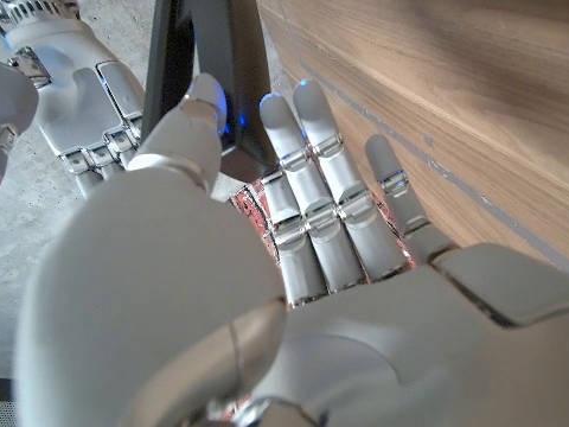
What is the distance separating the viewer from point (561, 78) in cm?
13.8

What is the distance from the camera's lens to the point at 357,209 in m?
0.108

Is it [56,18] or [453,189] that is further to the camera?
[453,189]

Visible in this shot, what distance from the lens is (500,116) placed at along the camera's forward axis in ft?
0.624

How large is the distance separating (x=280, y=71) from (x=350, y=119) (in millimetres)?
412

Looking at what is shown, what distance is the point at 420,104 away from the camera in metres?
0.278

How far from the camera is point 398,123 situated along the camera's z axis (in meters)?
0.343

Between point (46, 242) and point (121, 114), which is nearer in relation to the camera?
point (121, 114)

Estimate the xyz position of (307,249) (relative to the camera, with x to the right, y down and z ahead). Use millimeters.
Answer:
(11, 15, 114)

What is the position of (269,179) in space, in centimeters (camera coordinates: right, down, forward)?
(-0.6, -1.5, 12.9)

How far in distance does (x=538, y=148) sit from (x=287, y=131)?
19.1 centimetres

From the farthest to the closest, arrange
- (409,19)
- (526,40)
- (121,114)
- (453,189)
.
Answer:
1. (453,189)
2. (121,114)
3. (409,19)
4. (526,40)

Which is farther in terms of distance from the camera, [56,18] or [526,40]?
[56,18]

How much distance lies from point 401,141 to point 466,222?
0.133m

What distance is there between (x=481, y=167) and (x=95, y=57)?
371 mm

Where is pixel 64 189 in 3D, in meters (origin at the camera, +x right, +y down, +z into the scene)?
(-0.614, -0.061, 0.827)

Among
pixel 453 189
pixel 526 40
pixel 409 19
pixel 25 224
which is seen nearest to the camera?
pixel 526 40

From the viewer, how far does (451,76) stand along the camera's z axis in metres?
0.217

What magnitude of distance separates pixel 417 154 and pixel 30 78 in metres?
0.395

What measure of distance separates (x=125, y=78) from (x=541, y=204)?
0.382 metres

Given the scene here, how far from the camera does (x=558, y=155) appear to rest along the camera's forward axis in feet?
0.529

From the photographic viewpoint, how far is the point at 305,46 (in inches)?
20.90

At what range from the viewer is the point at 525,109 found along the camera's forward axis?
0.550ft
